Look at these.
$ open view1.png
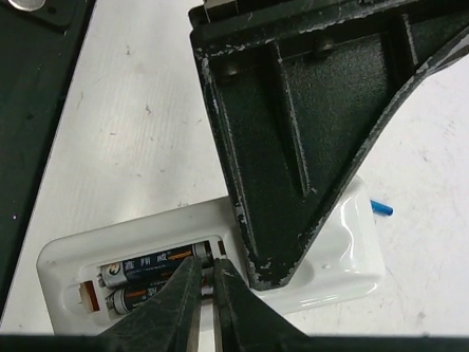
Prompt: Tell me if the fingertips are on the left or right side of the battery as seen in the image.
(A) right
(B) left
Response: (A)

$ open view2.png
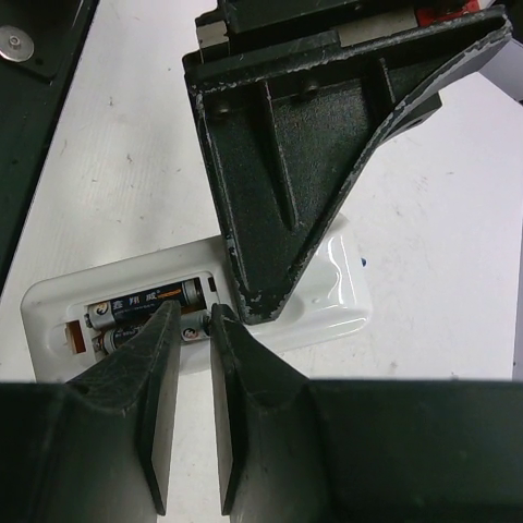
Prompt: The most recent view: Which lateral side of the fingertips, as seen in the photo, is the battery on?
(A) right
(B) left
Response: (B)

